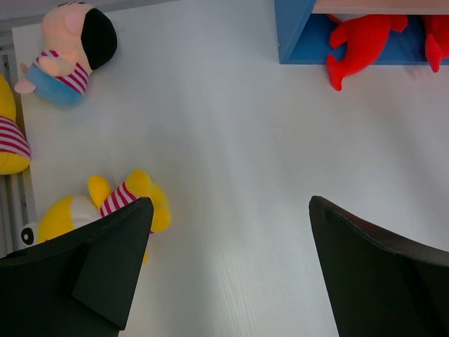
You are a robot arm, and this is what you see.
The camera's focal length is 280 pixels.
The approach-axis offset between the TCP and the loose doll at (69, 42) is 31 centimeters.
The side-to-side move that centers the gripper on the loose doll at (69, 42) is 23 centimeters to the left.
